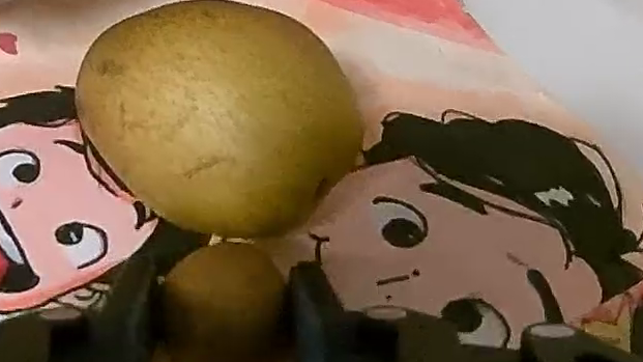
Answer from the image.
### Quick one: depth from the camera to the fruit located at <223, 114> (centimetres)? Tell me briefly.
About 16.1 centimetres.

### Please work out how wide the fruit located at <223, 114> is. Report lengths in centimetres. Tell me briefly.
Best guess: 6.0 centimetres.

